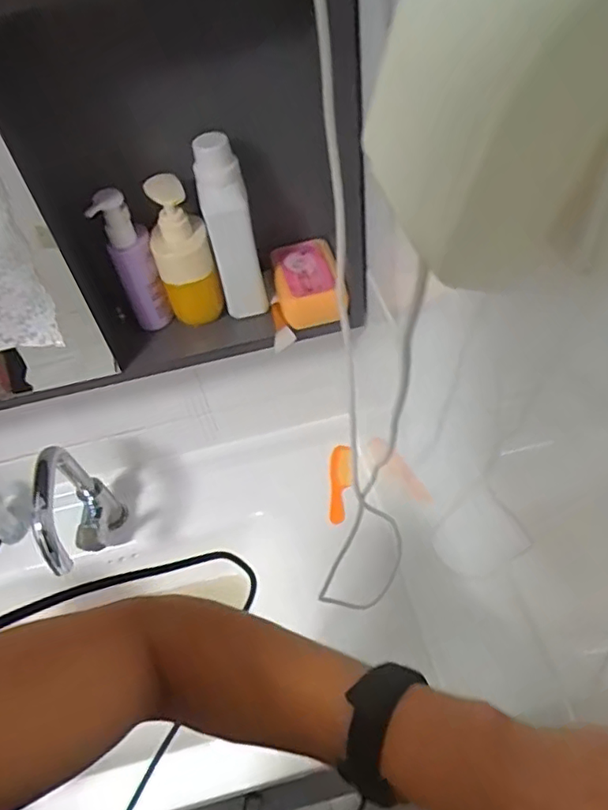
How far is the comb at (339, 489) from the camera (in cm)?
92.5
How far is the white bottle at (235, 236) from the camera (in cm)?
59.8
